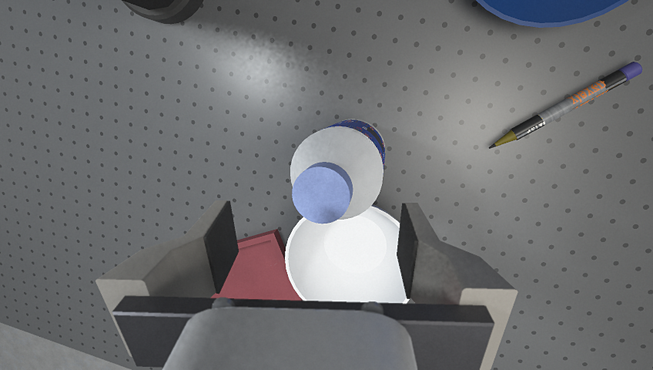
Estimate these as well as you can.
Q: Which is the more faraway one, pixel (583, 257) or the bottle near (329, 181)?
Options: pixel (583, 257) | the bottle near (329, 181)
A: pixel (583, 257)
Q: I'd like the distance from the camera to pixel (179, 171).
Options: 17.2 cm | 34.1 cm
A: 34.1 cm
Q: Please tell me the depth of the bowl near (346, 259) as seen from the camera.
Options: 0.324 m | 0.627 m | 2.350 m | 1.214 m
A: 0.324 m
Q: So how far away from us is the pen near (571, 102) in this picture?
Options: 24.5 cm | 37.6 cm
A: 24.5 cm
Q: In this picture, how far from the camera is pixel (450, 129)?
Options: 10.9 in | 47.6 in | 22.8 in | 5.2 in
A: 10.9 in
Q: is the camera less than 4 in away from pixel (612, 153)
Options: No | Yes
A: No
